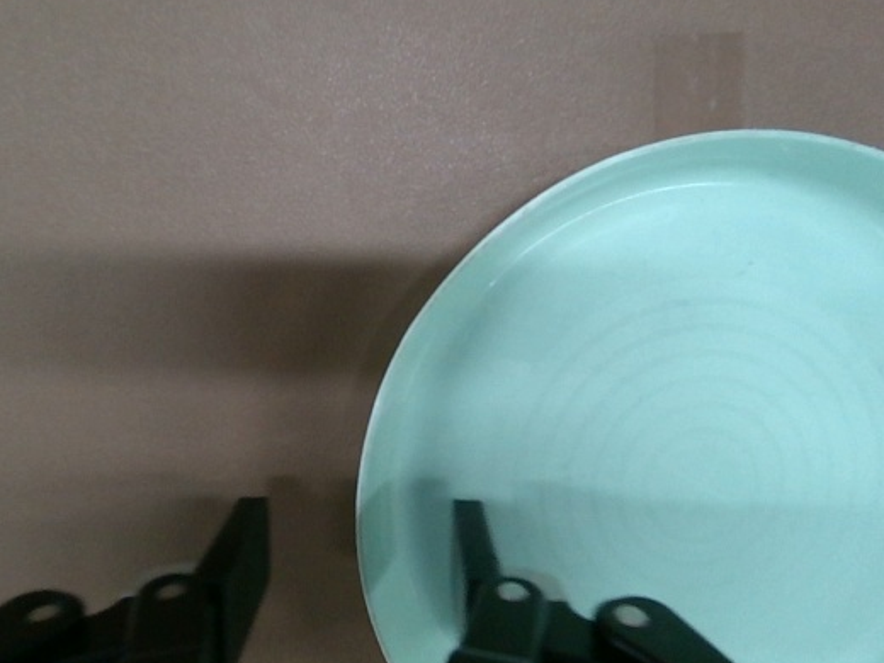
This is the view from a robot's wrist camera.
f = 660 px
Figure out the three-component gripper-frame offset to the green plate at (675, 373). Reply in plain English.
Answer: Looks like 82 mm right, 40 mm up and 9 mm forward.
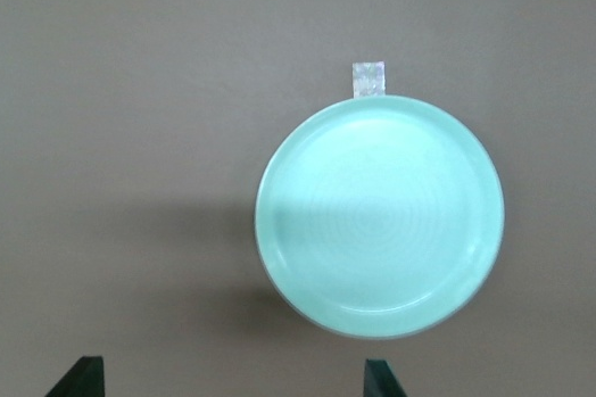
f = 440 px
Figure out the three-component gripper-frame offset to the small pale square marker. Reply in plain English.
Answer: Looks like 91 mm right, 144 mm up and 184 mm forward.
